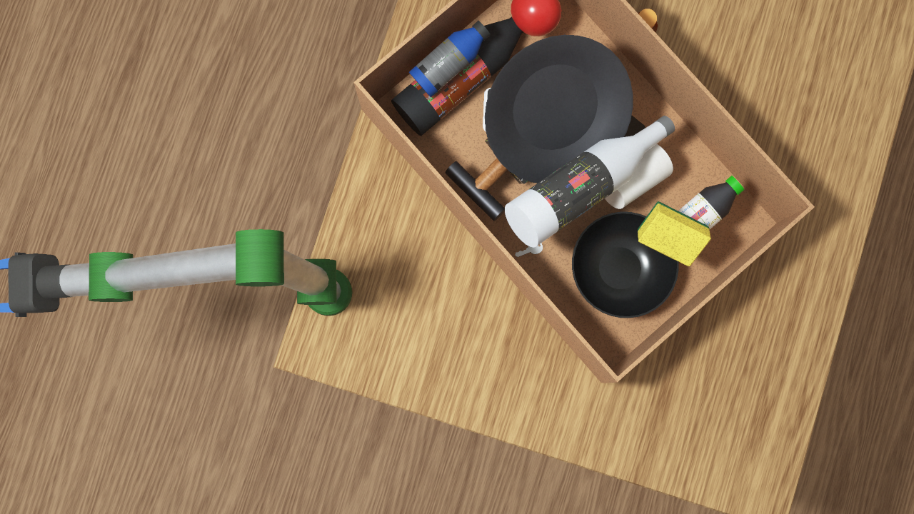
Looking at this photo, is the plate seen at [556, 104] farther from the camera than pixel [383, 23]? (Y/N) Answer: N
camera to the bottle seen at [449, 58] distance pls Answer: roughly 1.75 meters
How far back from the lens is the key seen at [530, 250]? Answer: roughly 1.85 meters
From where this photo was taken, how far away is pixel [615, 221]? Answer: roughly 1.83 meters
What's the camera's distance to pixel [870, 240]? Answer: roughly 2.73 meters
Out of pixel [263, 260] and pixel [487, 155], which one is the farther away? Answer: pixel [487, 155]
